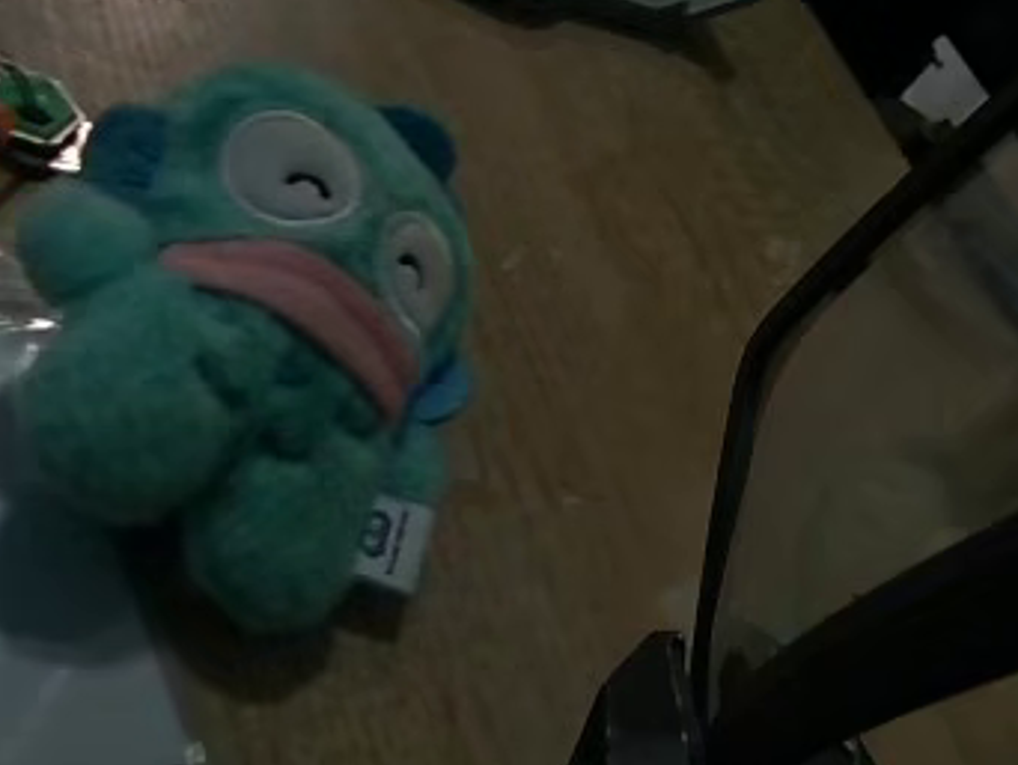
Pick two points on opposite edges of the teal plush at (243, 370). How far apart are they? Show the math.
Real span ≈ 9.7 cm
Edges: (239, 626), (248, 66)
Span in pixels = sqrt((248 - 239)^2 + (626 - 66)^2) = 560 px
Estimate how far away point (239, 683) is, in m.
0.201
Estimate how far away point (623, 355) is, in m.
0.310
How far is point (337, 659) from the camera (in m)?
0.214
